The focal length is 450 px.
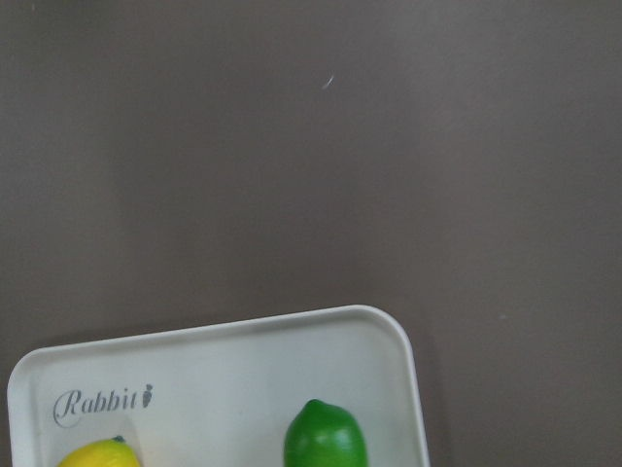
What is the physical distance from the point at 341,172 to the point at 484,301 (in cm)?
12.8

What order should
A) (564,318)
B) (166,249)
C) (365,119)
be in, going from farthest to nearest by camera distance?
(166,249), (365,119), (564,318)

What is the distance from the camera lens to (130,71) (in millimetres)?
358

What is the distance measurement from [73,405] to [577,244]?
37.9cm

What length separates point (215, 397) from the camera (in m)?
0.323

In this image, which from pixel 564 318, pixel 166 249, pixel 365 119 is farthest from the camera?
pixel 166 249

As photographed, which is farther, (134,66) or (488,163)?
(134,66)

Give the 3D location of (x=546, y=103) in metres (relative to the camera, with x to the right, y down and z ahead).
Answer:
(0.153, -0.084, 0.293)

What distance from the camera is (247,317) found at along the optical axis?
32.4 centimetres

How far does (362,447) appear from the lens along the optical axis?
0.884 feet

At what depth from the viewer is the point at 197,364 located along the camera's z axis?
1.075ft

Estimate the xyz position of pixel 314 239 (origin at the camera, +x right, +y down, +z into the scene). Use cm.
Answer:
(0.2, 0.5, 31.8)

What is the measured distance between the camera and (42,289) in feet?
1.187

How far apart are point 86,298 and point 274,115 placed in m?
0.205

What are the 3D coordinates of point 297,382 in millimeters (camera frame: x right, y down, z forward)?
(-10, 105, 312)

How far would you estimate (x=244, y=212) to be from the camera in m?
0.331

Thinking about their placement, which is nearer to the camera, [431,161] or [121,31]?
[431,161]

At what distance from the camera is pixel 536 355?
0.931ft

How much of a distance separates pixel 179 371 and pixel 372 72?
0.257 meters

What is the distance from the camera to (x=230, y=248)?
33.1cm

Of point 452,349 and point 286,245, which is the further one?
point 286,245

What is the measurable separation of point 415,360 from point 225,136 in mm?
210

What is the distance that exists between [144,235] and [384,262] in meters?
0.184
